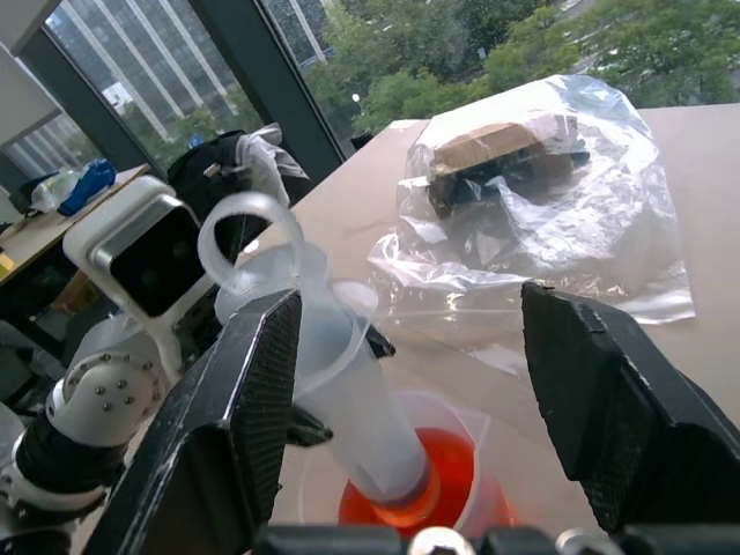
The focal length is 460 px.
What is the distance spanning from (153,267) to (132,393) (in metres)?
0.113

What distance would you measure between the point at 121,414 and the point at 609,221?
35.9 centimetres

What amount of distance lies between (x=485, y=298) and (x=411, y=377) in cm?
8.9

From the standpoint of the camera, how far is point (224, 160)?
3.370 feet

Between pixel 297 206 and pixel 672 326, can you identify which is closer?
pixel 672 326

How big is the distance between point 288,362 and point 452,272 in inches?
13.35

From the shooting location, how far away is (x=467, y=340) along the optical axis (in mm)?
364

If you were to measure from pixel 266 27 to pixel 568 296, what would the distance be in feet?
4.369

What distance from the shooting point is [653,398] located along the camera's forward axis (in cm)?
6.1

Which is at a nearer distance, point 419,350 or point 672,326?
point 672,326

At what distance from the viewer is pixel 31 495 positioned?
0.270m

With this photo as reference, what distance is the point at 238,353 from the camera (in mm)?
71

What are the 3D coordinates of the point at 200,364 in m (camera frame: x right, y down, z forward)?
(-0.025, 0.013, 0.070)

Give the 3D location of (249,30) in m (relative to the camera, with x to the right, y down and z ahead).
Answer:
(-0.302, -0.649, 1.188)

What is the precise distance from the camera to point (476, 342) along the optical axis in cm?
35.9

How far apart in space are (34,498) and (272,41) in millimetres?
1217

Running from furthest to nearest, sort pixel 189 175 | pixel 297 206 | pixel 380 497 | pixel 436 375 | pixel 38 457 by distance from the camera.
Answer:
1. pixel 189 175
2. pixel 297 206
3. pixel 436 375
4. pixel 38 457
5. pixel 380 497

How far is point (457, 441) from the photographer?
8.79 inches

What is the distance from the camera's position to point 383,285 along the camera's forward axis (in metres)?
0.459

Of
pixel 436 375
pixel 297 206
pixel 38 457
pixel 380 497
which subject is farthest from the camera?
pixel 297 206

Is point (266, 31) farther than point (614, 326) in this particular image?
Yes

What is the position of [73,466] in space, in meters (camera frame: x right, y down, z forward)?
(-0.175, 0.113, 0.273)

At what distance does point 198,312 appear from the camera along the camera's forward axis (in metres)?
0.215
